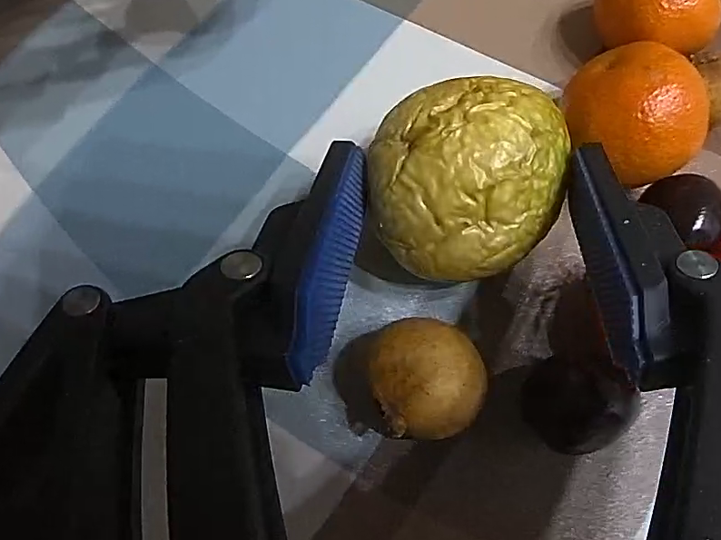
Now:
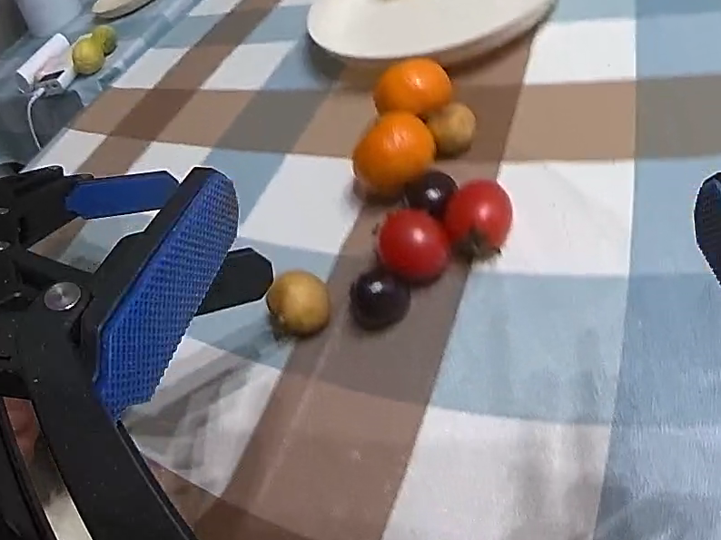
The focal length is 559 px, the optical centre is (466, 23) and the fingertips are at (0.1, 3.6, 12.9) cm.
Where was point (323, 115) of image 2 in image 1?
out of view
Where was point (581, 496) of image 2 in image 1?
out of view
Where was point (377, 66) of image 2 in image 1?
out of view
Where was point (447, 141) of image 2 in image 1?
[709, 114]
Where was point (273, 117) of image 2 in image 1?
out of view
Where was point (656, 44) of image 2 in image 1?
out of view
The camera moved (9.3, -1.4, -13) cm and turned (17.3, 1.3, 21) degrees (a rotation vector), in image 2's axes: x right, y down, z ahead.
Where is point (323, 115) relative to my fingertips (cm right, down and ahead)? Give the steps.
In image 1: out of view, so can't triangulate
Estimated depth ≈ 34.3 cm
Right of the camera ≈ -9.0 cm
Down from the camera ≈ 5.8 cm
From the fingertips = (right, down, depth) − fingertips = (-9.0, 5.8, 34.3) − (0.1, 3.6, 12.9) = (-9.1, 2.2, 21.4) cm
Between the fingers? no
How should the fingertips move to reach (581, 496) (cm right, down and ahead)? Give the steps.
In image 1: out of view, so can't triangulate
Estimated depth ≈ 12.6 cm
Right of the camera ≈ 3.7 cm
Down from the camera ≈ 15.0 cm
From the fingertips = (right, down, depth) − fingertips = (3.7, 15.0, 12.6) − (0.1, 3.6, 12.9) = (3.6, 11.4, -0.3) cm
Between the fingers? no
